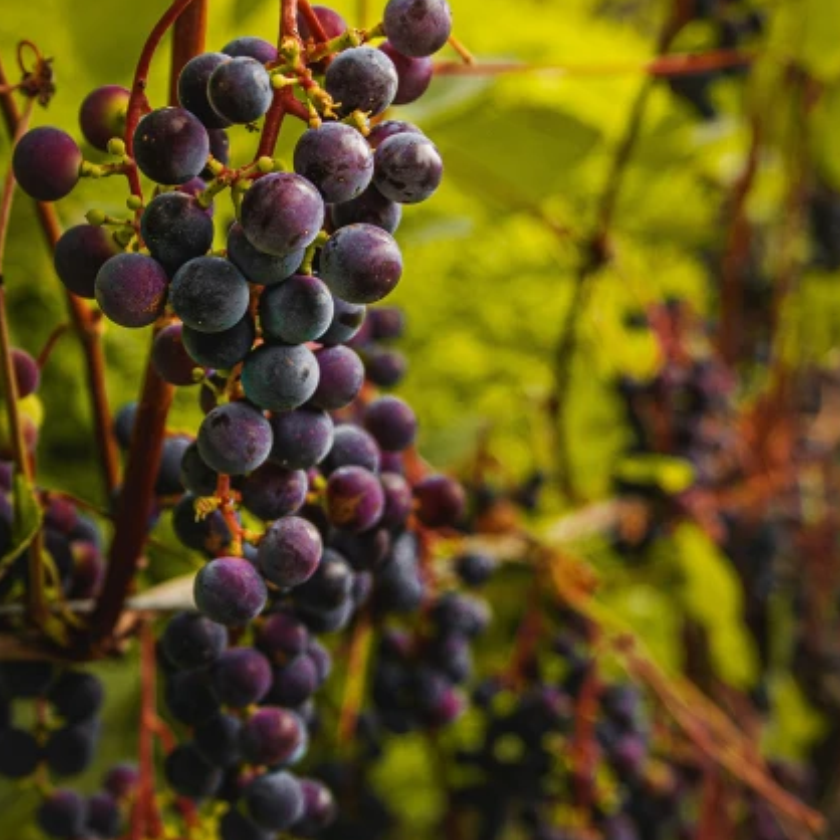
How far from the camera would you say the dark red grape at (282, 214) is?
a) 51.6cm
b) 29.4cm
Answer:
b
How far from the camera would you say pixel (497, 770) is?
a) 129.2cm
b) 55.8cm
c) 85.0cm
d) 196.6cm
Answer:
b
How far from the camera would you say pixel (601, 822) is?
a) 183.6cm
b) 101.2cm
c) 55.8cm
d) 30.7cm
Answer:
c
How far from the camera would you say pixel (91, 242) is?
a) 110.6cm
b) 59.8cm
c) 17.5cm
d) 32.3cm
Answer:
d
